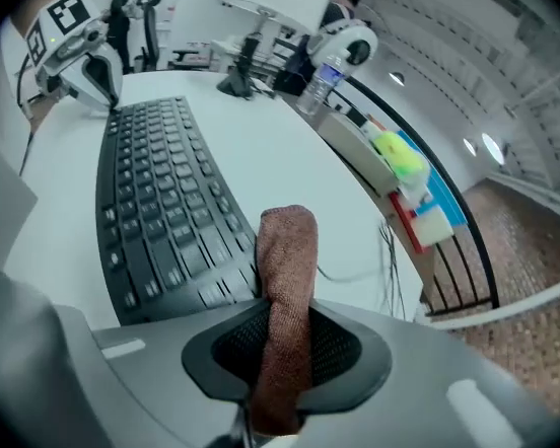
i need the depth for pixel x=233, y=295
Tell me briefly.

It's roughly 105 millimetres from the lens.

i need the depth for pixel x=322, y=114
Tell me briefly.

It's roughly 492 millimetres from the lens.

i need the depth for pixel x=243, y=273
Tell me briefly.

It's roughly 116 millimetres from the lens.

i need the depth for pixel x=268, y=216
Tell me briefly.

It's roughly 128 millimetres from the lens.

